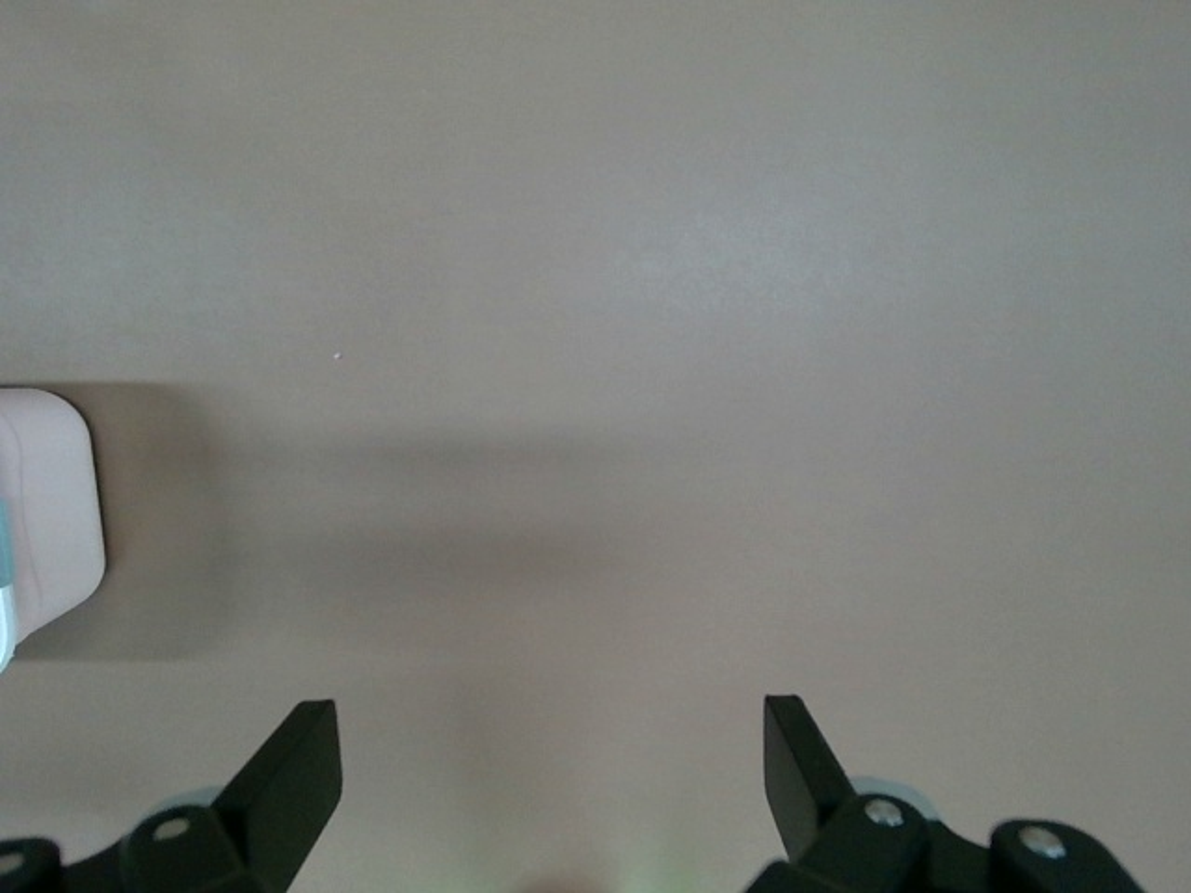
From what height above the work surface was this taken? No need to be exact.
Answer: It's 24 inches up.
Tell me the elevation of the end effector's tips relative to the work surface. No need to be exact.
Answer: I'd estimate 18 inches.
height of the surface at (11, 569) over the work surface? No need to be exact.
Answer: Its height is 5 inches.
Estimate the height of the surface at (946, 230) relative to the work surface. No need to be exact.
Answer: Its height is 0 inches.
